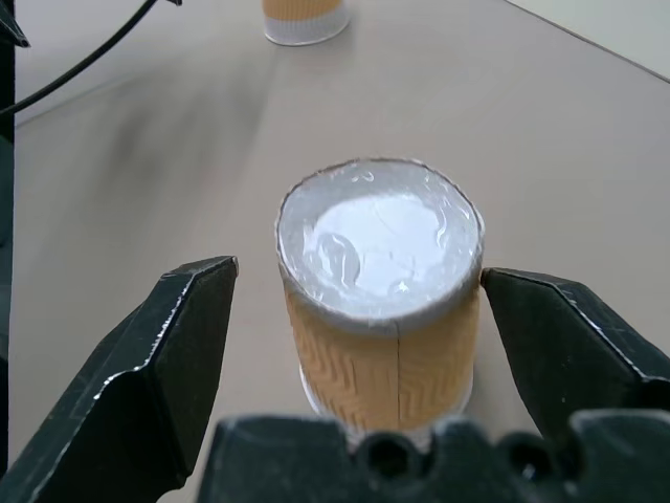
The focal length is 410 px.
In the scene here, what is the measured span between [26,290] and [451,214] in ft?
0.69

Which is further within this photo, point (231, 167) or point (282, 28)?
point (282, 28)

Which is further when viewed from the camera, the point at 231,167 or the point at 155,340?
the point at 231,167

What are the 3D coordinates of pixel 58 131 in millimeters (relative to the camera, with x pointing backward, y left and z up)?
(-285, 189, 81)

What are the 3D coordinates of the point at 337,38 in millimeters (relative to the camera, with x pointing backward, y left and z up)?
(-329, -5, 167)

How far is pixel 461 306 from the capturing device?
0.299 ft

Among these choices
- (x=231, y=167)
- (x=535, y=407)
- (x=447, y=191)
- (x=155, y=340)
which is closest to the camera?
(x=155, y=340)

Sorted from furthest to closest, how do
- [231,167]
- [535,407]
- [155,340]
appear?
[231,167]
[535,407]
[155,340]

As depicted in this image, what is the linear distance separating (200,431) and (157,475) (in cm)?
1.0

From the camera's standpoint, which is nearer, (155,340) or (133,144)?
(155,340)

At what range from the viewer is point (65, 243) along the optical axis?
0.22 meters

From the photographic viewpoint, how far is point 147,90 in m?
0.31

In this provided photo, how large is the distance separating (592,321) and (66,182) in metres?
0.28

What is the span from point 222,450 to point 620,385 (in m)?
0.06

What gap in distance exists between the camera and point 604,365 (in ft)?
0.21

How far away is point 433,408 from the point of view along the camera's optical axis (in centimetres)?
11.5

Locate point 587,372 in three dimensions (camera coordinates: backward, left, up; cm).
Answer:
(-6.7, -4.2, -2.0)

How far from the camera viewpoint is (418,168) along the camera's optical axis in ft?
0.36

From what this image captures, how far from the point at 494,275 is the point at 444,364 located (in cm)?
2.6

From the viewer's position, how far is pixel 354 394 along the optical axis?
0.11 meters

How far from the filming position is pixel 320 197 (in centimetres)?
10.8

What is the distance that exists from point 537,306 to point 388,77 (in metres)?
0.24

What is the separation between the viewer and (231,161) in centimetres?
24.8
